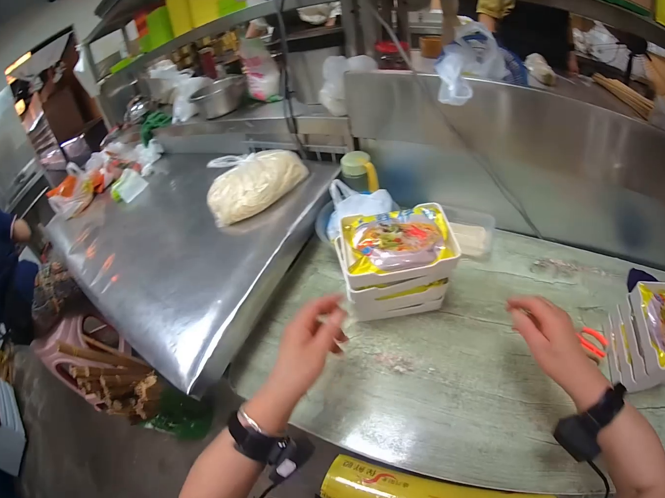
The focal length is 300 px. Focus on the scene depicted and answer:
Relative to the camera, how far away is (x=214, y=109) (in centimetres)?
79.4

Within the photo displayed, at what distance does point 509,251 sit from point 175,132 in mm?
1252

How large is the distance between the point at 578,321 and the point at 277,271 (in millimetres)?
603

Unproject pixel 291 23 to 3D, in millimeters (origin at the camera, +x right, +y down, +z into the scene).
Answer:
(-229, -1026, 1094)

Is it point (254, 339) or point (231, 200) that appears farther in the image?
point (231, 200)

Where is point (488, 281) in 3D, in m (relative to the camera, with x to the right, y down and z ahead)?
(0.313, 0.067, 0.548)

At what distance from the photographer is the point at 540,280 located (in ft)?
1.69

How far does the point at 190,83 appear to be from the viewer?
779 mm

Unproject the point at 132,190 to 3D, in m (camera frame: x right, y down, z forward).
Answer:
(-0.703, -0.195, 0.868)

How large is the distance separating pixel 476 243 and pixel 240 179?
1.744 ft

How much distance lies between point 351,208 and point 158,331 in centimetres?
43.4

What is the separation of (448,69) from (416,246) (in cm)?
29.9

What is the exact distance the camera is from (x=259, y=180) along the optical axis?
616mm

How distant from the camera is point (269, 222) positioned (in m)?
0.64

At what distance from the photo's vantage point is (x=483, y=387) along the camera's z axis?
0.41 metres

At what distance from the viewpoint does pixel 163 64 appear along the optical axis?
1.21m

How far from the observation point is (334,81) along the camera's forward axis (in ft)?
1.72

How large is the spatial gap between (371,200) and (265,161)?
10.05 inches

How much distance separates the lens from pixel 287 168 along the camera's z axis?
25.60 inches

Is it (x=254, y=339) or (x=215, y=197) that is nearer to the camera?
(x=254, y=339)
